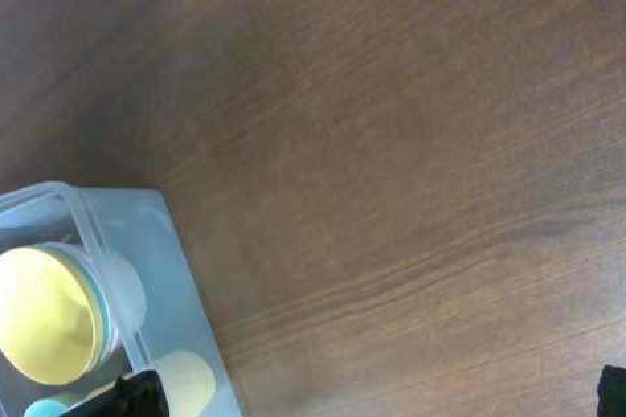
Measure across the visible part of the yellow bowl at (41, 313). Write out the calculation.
Real size ≈ 11.6 cm
Edges: (11, 250), (74, 377)
Apparent size = √((74 − 11)² + (377 − 250)²) = 142 px
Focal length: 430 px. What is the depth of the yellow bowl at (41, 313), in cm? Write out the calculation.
Depth = focal length × real size / apparent size = 430 × 11.6 / 142 = 35.1 cm
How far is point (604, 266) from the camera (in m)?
0.294
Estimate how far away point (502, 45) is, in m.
0.289
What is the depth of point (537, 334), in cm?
31.4
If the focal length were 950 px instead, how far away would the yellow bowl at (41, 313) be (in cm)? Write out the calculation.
Depth = focal length × real size / apparent size = 950 × 11.6 / 142 = 77.6 cm
